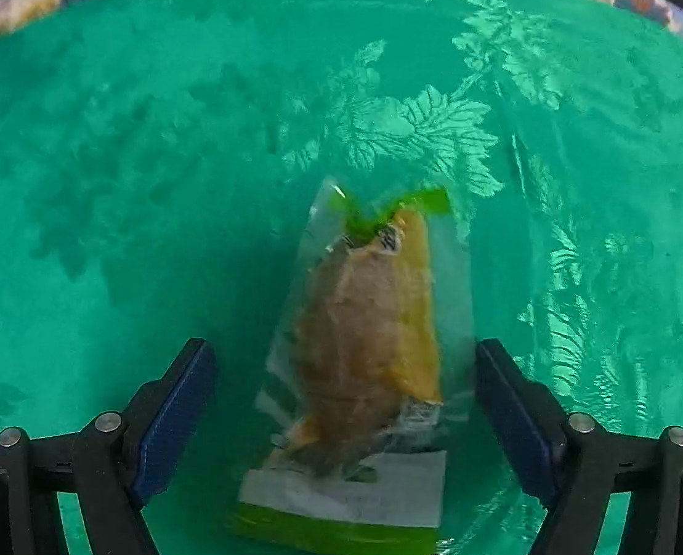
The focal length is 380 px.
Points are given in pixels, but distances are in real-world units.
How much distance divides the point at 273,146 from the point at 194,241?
5.3 centimetres

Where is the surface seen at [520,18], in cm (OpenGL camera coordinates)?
(12.6, 17.6, -19.7)

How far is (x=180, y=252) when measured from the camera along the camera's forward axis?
0.443 feet

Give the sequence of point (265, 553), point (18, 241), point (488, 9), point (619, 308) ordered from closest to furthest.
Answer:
point (265, 553), point (619, 308), point (18, 241), point (488, 9)

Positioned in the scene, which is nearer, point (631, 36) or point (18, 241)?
point (18, 241)

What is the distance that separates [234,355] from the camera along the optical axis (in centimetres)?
12.1

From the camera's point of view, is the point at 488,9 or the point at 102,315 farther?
the point at 488,9

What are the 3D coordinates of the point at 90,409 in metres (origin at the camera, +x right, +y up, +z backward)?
(-0.092, -0.051, -0.112)

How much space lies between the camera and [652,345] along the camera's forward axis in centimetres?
11.3

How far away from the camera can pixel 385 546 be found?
0.094 m

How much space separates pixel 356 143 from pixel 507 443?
126 mm

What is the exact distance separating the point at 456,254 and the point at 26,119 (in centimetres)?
28.0

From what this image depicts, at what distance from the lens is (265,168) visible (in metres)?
0.149

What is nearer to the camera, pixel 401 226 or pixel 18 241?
pixel 401 226

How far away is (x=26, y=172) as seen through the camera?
6.19 inches

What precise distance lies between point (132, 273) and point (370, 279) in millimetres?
94

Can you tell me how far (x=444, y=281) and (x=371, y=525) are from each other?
0.273ft

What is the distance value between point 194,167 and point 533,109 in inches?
6.47

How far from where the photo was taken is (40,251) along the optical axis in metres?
0.137

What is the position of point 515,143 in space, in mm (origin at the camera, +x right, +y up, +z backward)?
(78, 58, -150)

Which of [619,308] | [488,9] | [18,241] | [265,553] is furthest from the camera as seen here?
[488,9]

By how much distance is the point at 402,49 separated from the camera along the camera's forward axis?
0.587ft

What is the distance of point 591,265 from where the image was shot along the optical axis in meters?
0.127
